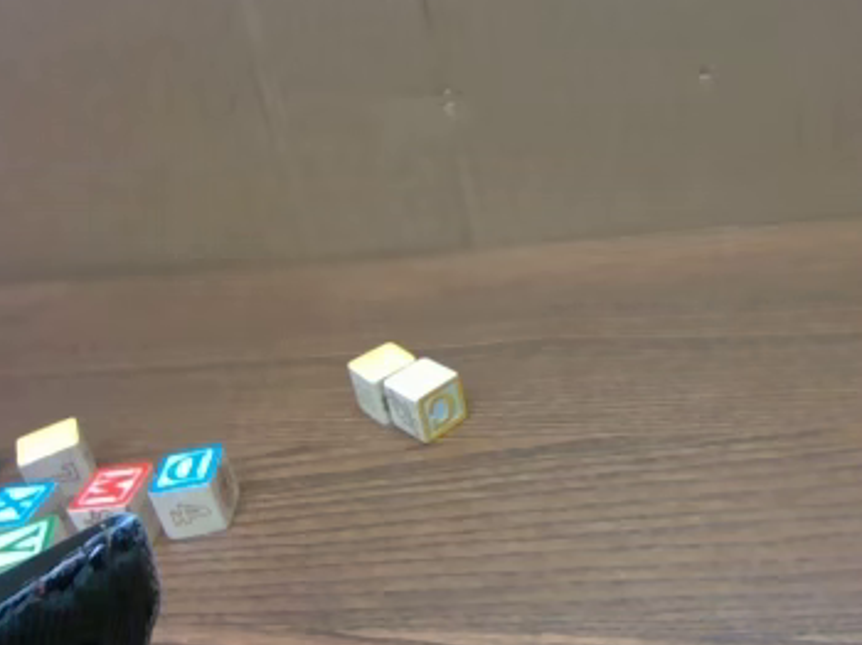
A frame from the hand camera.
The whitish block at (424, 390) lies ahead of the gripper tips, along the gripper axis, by 11.3 in.
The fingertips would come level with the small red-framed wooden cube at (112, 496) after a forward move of 9.0 in.
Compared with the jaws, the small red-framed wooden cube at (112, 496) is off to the left.
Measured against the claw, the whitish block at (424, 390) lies left.
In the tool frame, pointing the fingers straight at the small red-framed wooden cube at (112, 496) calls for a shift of 8.1 in left and 7.4 in down.
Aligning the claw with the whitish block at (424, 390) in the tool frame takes 2.4 in left and 6.5 in down.
